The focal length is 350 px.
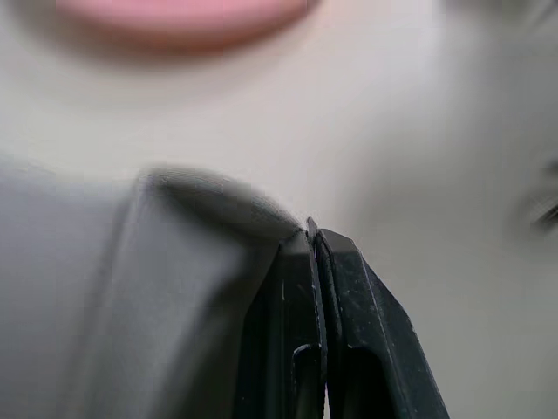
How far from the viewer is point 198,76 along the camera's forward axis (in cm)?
15.8

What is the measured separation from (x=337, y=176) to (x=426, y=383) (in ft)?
0.30

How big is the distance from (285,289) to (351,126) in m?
0.10

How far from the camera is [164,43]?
6.28 inches

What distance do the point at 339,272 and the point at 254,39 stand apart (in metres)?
0.14

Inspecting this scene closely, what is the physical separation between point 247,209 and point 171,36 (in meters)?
0.10

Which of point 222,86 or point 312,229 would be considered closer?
point 312,229

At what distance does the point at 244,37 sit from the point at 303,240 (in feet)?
0.40

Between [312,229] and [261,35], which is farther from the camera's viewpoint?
[261,35]

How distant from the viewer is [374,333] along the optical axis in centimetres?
5.9

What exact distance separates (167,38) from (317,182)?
0.10 m

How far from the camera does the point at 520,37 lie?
172mm

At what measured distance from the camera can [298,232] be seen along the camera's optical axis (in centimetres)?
9.4

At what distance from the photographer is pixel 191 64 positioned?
0.16m

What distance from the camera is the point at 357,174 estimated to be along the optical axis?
5.43 inches

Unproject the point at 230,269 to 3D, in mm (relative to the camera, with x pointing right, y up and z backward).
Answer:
(-13, -16, -93)

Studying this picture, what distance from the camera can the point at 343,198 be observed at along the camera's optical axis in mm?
130

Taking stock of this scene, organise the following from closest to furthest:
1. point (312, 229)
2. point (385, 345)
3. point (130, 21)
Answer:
1. point (385, 345)
2. point (312, 229)
3. point (130, 21)

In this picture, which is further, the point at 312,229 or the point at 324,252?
the point at 312,229

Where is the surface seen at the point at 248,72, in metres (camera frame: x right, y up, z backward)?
(-0.014, 0.065, -0.161)

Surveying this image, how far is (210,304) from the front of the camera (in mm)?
90

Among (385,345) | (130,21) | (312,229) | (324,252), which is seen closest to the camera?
(385,345)

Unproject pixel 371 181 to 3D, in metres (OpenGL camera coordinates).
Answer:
(0.037, 0.012, -0.137)
